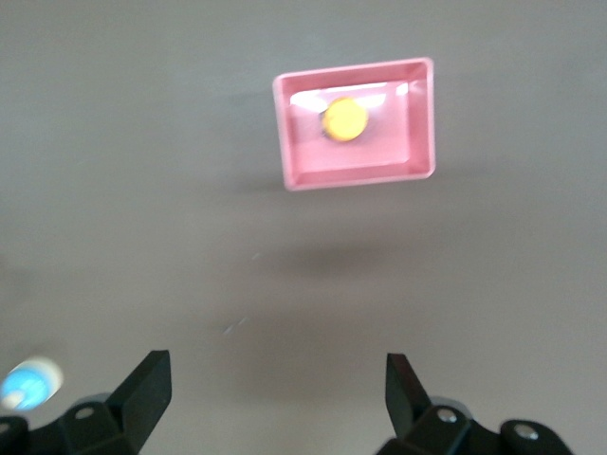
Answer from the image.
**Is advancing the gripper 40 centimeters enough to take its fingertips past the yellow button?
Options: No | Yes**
Yes

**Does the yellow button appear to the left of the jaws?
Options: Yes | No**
No

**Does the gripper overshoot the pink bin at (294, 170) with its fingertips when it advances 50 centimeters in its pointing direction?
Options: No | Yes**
Yes

